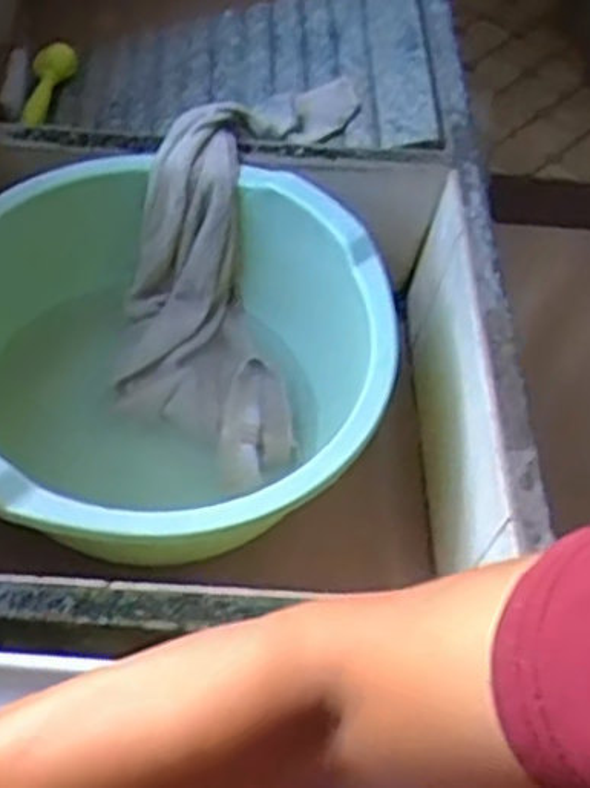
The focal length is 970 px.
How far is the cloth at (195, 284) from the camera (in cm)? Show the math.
Opposite edges: (318, 86), (241, 491)
Real span ≈ 40.8 cm
Apparent span = √((318 − 241)² + (491 − 86)²) = 412 px
Depth = focal length × real span / apparent span = 970 × 40.8 / 412 = 96.1 cm
